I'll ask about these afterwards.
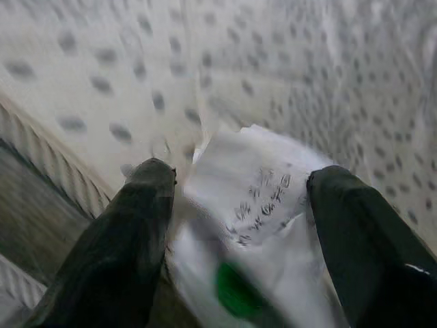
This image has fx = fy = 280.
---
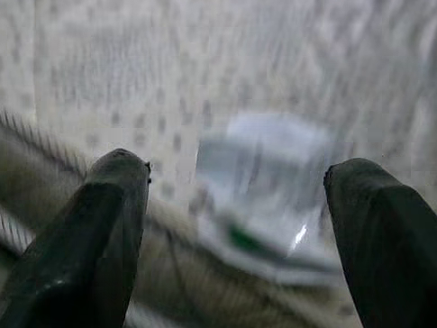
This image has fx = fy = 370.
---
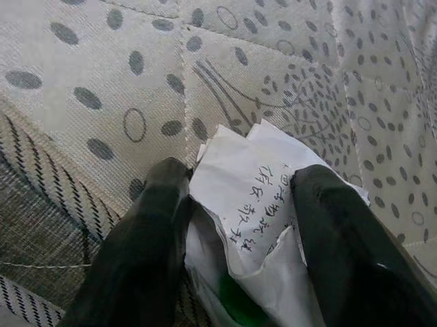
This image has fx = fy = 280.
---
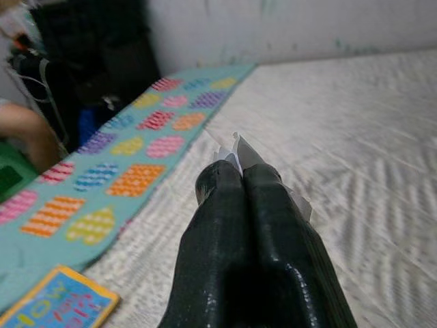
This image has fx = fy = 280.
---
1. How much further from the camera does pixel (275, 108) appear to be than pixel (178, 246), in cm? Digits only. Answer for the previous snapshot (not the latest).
4.4
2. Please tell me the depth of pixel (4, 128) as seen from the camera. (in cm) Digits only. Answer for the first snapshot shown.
8.3
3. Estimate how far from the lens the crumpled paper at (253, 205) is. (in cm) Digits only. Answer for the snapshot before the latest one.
9.4
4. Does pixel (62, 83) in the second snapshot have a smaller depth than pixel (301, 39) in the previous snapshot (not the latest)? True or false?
False
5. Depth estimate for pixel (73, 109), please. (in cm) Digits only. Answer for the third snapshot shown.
8.2
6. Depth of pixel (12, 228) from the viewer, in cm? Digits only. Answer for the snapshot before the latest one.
7.1
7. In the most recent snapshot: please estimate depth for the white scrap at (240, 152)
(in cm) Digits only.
10.6
